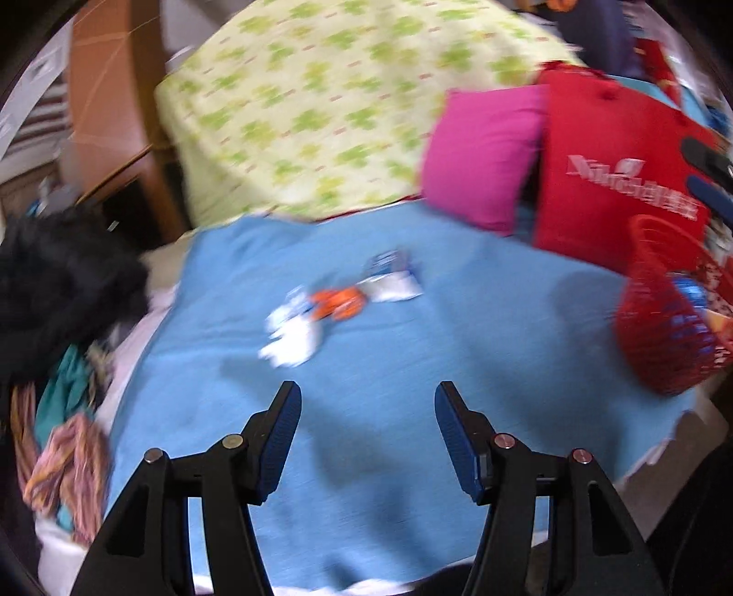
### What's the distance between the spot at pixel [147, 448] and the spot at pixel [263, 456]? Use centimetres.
33.5 centimeters

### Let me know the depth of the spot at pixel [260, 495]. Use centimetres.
6.1 centimeters

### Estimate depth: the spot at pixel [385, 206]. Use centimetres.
82.2 centimeters

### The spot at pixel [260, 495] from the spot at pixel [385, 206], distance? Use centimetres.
85.6 centimeters

